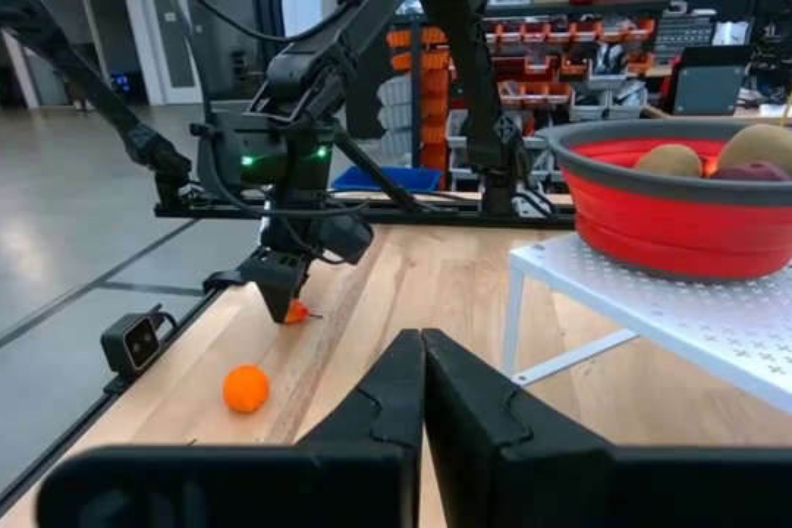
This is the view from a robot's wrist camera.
Is the small round orange toy fruit located at (247, 380) small enough across to fit a 0.018m opening? Reply YES or NO. NO
